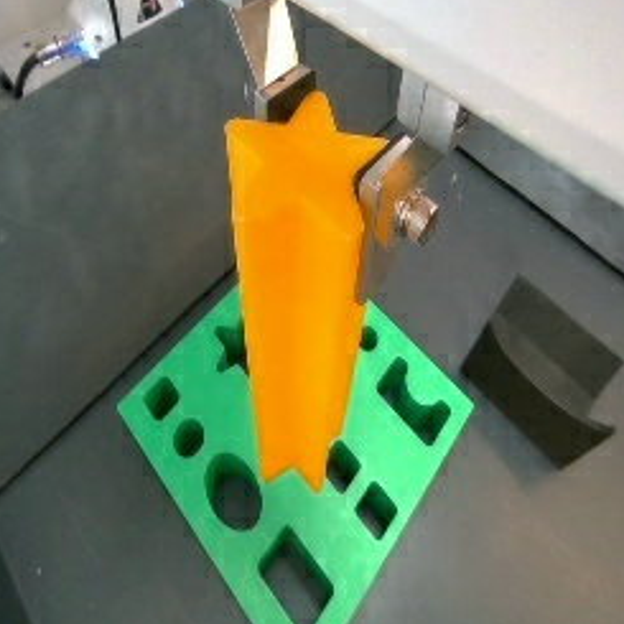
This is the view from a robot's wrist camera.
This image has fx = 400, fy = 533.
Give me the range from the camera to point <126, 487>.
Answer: around 0.368 meters
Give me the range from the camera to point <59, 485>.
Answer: around 0.365 meters
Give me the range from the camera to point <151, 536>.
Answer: around 0.353 meters
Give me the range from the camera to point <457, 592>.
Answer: around 0.352 meters
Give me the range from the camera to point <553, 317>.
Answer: around 0.447 meters
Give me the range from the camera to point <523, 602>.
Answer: around 0.352 meters
